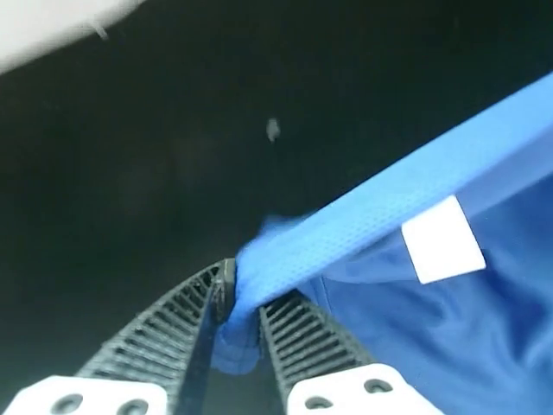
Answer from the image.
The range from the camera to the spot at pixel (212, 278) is 118mm.
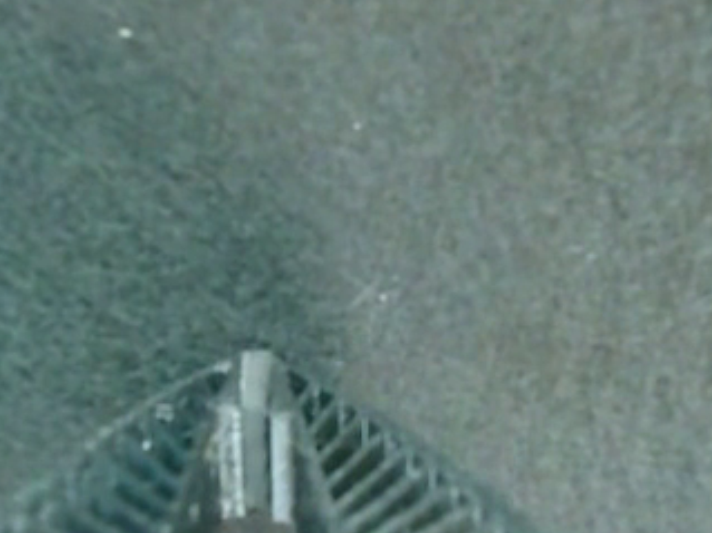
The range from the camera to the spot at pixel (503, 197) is 152mm.
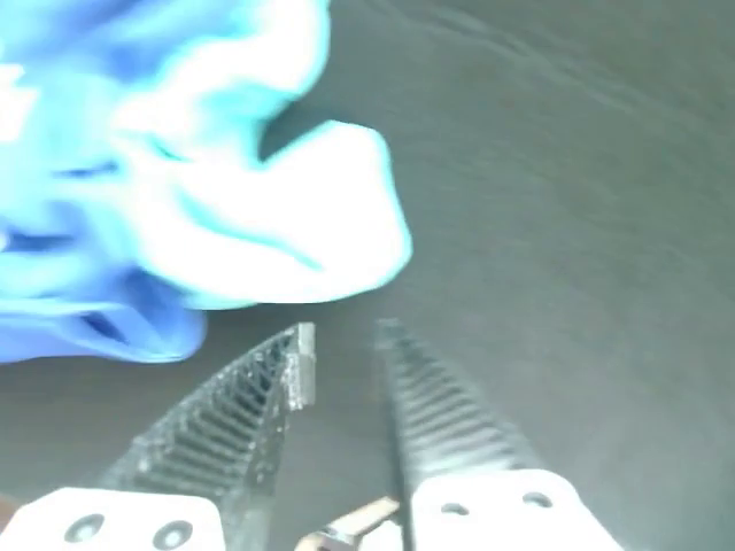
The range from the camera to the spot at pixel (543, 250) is 247mm.
